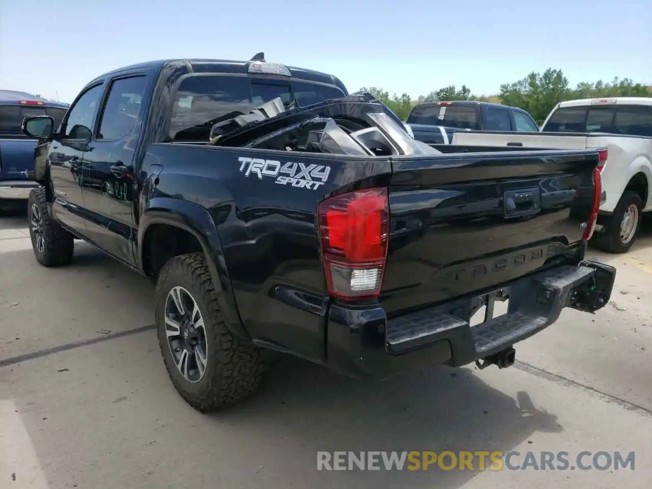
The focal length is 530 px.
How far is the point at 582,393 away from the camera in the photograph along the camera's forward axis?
333cm

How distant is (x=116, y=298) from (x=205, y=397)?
2.45 metres

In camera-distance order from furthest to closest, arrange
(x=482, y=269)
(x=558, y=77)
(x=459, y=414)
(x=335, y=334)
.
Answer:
(x=558, y=77)
(x=459, y=414)
(x=482, y=269)
(x=335, y=334)

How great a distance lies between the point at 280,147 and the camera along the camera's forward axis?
3.12 metres

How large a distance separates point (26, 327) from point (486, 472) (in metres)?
3.62

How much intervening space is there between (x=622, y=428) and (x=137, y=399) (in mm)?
2810

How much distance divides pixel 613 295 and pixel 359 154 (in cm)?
370

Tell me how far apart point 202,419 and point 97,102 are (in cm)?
285

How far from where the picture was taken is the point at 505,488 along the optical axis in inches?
96.8

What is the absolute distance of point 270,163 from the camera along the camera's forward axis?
7.84 feet

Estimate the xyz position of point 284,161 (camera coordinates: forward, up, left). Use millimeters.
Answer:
(2322, 368, 181)

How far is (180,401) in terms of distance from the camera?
3160 mm

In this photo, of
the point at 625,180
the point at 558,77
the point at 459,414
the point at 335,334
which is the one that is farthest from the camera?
the point at 558,77

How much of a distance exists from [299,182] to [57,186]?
12.4 ft

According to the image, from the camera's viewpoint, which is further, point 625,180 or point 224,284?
point 625,180

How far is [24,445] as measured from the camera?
2711 mm

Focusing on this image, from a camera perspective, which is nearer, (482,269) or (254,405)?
(482,269)

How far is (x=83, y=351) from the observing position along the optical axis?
380cm

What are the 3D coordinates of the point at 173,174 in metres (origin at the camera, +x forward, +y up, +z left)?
(3.00, 0.40, 0.87)

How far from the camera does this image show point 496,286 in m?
2.74

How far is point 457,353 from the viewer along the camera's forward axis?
231 cm

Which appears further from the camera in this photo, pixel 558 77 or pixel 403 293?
pixel 558 77

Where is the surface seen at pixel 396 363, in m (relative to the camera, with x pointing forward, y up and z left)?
(2.15, -0.49, -0.29)
